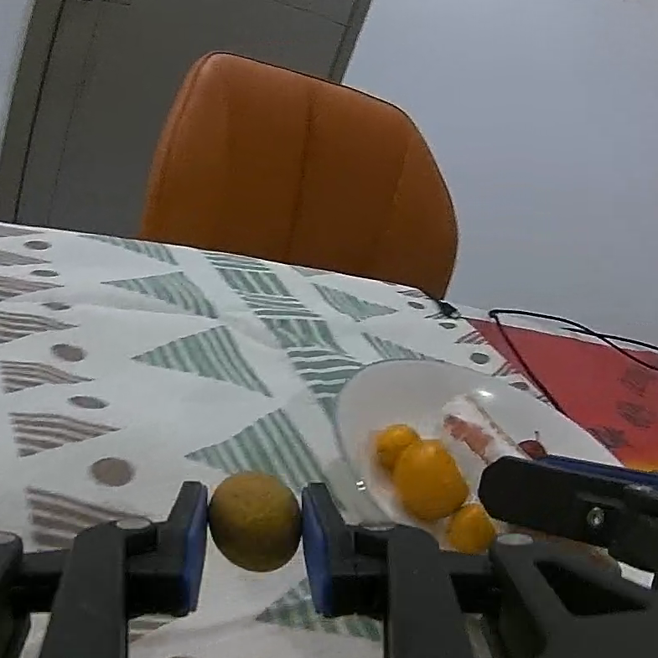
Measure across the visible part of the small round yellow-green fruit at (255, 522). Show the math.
Physical span ≈ 2.2 cm
Edge pixels: (255, 472), (255, 571)
Span in the image = 571 - 472 = 99 px
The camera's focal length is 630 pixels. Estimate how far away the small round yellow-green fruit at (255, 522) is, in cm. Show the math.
Distance from the camera = focal length × physical span / span in the image = 630 × 2.2 / 99 = 14.0 cm
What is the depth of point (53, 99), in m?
1.45
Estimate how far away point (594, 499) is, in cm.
13.0
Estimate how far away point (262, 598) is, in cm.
22.7
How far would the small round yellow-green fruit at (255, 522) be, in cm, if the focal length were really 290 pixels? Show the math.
Distance from the camera = focal length × physical span / span in the image = 290 × 2.2 / 99 = 6.4 cm
